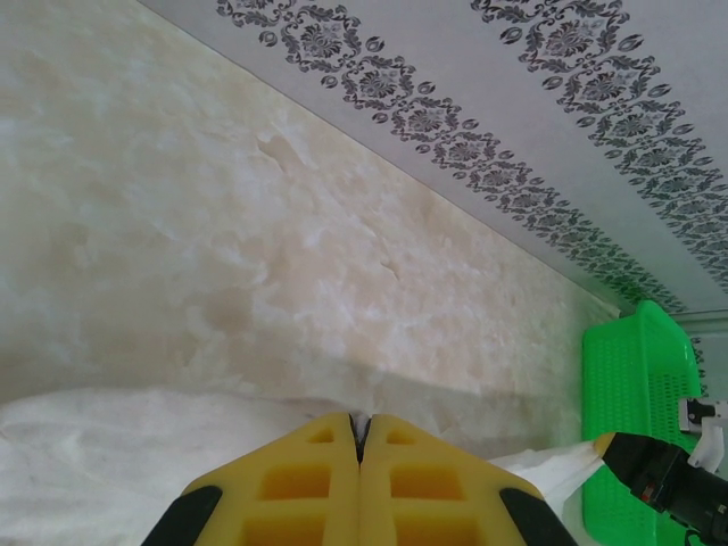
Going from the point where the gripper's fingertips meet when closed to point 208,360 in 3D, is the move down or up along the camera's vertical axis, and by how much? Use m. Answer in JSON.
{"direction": "down", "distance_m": 0.023}

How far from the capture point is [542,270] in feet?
2.154

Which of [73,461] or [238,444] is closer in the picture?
[73,461]

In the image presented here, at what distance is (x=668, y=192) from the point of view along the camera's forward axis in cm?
46.6

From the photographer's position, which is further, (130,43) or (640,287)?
(640,287)

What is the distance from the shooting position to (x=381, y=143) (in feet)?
1.453

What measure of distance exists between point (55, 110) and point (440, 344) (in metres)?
0.384

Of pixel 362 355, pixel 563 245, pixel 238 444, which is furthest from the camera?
pixel 563 245

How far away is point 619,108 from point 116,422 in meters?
0.436

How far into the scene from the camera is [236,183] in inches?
13.70

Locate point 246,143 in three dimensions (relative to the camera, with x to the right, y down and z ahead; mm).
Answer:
(-89, -107, 359)

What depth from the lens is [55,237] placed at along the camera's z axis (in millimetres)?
262

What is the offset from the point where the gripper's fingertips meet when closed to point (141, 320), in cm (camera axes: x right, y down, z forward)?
(-13.9, -0.6, 19.2)

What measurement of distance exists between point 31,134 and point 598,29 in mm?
368

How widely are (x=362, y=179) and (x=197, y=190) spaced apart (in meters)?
0.171

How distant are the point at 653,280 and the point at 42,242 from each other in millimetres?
766

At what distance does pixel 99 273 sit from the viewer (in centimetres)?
27.4

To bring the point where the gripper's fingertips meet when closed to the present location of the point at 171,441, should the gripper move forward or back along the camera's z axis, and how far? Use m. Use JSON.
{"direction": "forward", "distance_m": 0.188}

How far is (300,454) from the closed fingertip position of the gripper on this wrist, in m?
0.022

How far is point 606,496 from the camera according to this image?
1.950ft

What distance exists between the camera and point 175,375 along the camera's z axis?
29.4 cm

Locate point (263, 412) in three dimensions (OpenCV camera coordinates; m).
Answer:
(-0.068, 0.100, 0.329)

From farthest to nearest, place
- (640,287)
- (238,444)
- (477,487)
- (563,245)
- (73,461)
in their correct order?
(640,287) > (563,245) > (238,444) > (73,461) > (477,487)

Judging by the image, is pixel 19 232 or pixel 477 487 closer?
pixel 477 487

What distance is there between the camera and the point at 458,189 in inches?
19.88

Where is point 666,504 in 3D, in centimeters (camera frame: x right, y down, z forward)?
(31.2, 23.0, 44.6)

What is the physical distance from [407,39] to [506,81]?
0.289 ft
